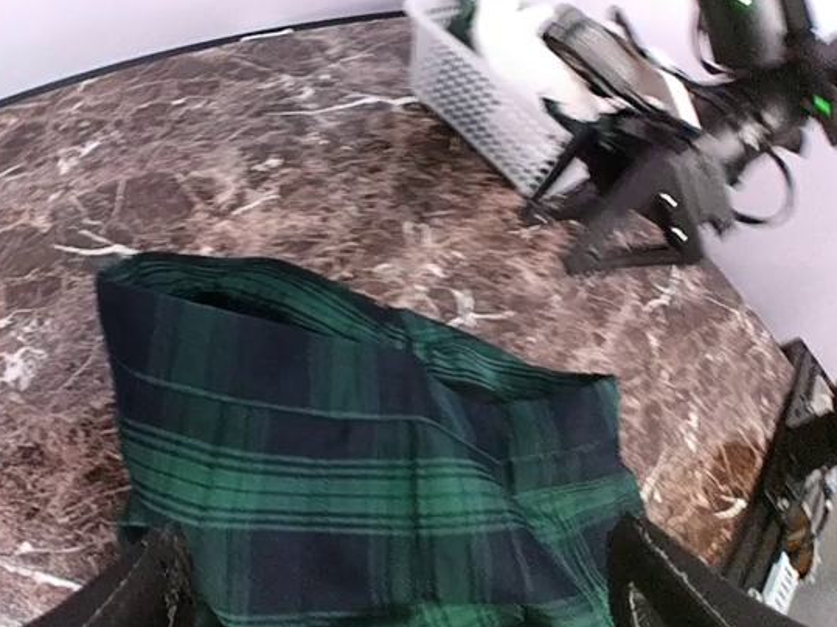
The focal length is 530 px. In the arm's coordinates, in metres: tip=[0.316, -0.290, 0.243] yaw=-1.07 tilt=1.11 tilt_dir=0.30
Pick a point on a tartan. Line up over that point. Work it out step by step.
Tartan: at (368, 477)
Where the gripper would land: (272, 587)
Offset right in the picture ≈ 0.041 m
Offset up in the picture ≈ 0.056 m
Picture right, in the arm's axes = (cos(yaw), sin(yaw)) = (cos(-1.07), sin(-1.07)) = (0.480, -0.877)
Picture up, in the arm's axes = (-sin(yaw), cos(yaw)) = (0.877, 0.480)
Move = offset right × picture right + offset up × picture up = 0.041 × (0.480, -0.877) + 0.056 × (0.877, 0.480) = (0.069, -0.009) m
Target = tip + move = (0.316, -0.290) + (0.069, -0.009) = (0.385, -0.299) m
Length of the move = √(0.069² + (-0.009)²) = 0.070 m
Lined up before moving (within 0.02 m)? 0.070 ≥ 0.02, so no
